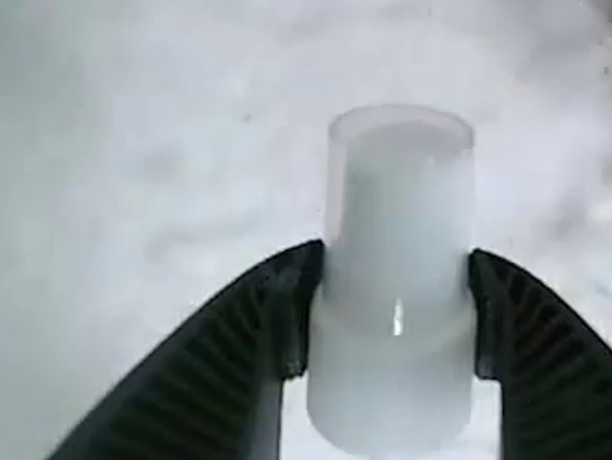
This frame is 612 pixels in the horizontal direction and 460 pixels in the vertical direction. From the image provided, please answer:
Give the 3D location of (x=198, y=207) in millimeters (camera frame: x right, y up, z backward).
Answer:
(-27, 6, -217)

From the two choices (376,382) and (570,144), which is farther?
(570,144)

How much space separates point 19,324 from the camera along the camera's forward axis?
8.99 inches

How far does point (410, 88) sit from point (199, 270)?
0.233 feet

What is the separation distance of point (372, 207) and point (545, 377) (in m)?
0.033

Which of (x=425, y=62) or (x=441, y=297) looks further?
(x=425, y=62)

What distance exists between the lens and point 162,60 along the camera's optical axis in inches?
8.17

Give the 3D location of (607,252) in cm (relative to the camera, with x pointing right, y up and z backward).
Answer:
(8.0, -0.6, -21.5)

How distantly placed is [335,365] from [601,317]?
0.122 meters

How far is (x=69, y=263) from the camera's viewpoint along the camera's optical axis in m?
0.223

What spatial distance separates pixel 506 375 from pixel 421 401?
0.066 feet

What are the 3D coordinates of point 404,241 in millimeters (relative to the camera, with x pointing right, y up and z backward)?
(14, -2, -118)

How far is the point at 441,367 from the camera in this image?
0.401ft

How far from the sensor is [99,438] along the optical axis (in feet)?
0.316

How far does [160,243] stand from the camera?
220 mm

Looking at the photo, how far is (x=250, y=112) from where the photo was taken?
21.0cm

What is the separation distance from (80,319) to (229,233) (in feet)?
0.145

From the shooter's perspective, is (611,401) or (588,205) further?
(588,205)

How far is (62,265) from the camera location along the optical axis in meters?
0.223

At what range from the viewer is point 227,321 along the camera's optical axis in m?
0.117
